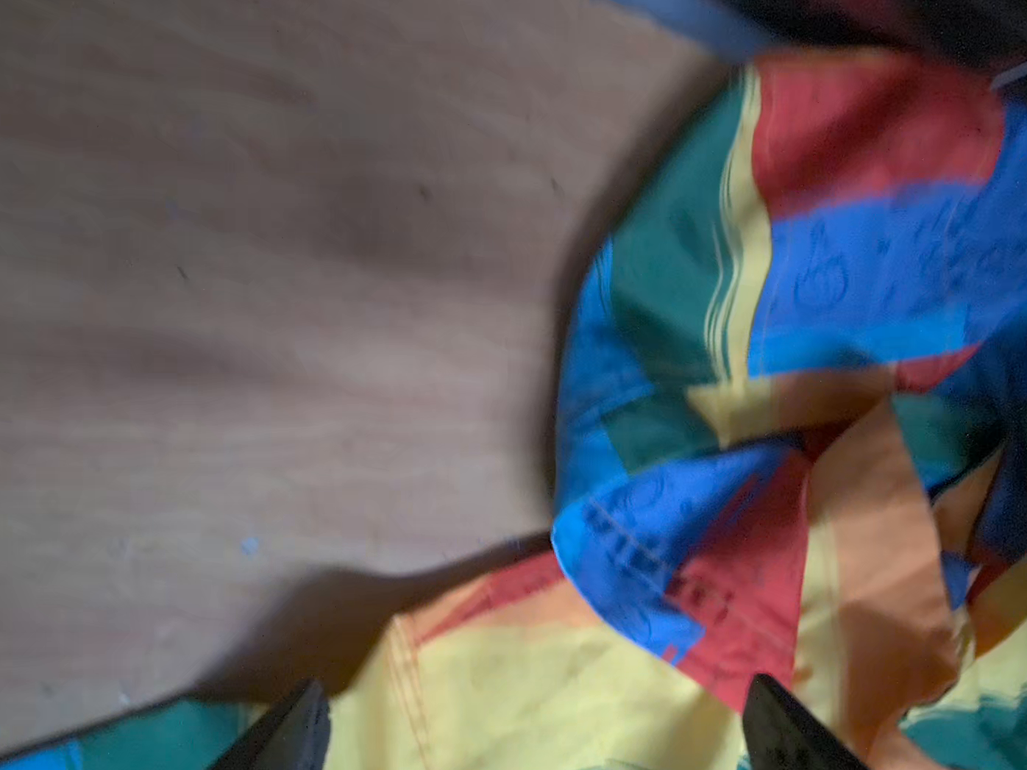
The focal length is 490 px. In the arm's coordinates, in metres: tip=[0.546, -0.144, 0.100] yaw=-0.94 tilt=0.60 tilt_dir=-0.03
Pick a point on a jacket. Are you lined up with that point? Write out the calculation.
Jacket: pixel (563, 736)
Where the gripper would land if it went straight down: (419, 565)
Offset right in the image ≈ 0.052 m
Offset up in the image ≈ -0.065 m
Image right, in the arm's axes = (cos(yaw), sin(yaw)) = (cos(-0.94), sin(-0.94)) = (0.590, -0.808)
Image up, in the arm's axes = (-sin(yaw), cos(yaw)) = (0.808, 0.590)
Move = offset right * image right + offset up * image up = 0.052 * (0.590, -0.808) + (-0.065) * (0.808, 0.590) = (-0.022, -0.080) m
Target = tip + move = (0.546, -0.144) + (-0.022, -0.080) = (0.524, -0.224) m
Length of the move = sqrt((-0.022)^2 + (-0.080)^2) = 0.083 m
Lined up (within 0.02 m)? 0.083 >= 0.02, so no
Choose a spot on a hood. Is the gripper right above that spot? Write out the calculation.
Hood: pixel (871, 278)
Where the gripper would land if it went straight down: (419, 565)
Offset right in the image ≈ 0.179 m
Offset up in the image ≈ 0.101 m
Image right, in the arm's axes = (cos(yaw), sin(yaw)) = (cos(-0.94), sin(-0.94)) = (0.590, -0.808)
Image up, in the arm's axes = (-sin(yaw), cos(yaw)) = (0.808, 0.590)
Move = offset right * image right + offset up * image up = 0.179 * (0.590, -0.808) + 0.101 * (0.808, 0.590) = (0.187, -0.085) m
Target = tip + move = (0.546, -0.144) + (0.187, -0.085) = (0.733, -0.229) m
Length of the move = sqrt(0.187^2 + (-0.085)^2) = 0.205 m
Lined up (within 0.02 m)? 0.205 >= 0.02, so no
